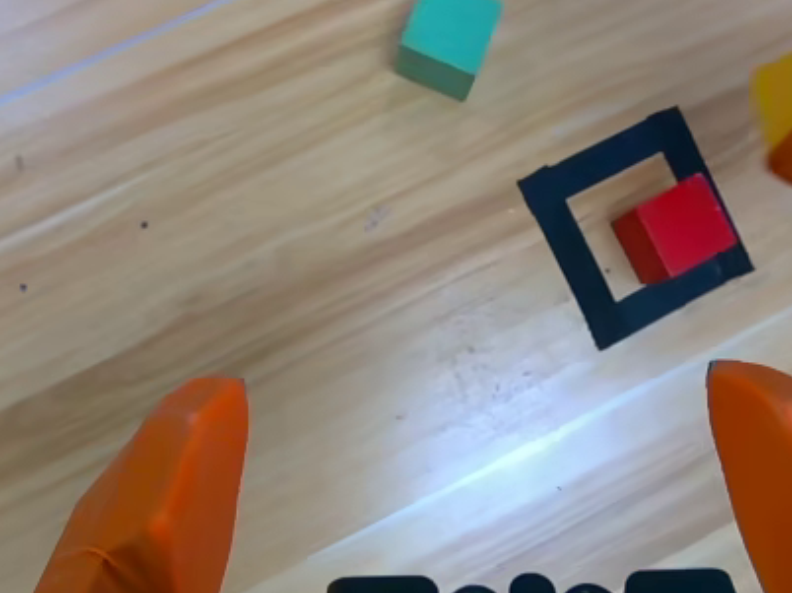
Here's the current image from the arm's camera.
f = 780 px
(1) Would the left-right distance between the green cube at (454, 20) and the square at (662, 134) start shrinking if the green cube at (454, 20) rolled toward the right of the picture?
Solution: yes
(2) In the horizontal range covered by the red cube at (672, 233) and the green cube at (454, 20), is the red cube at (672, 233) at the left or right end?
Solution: right
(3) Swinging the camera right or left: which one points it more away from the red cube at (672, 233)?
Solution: left
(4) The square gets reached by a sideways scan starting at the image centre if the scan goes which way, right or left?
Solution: right
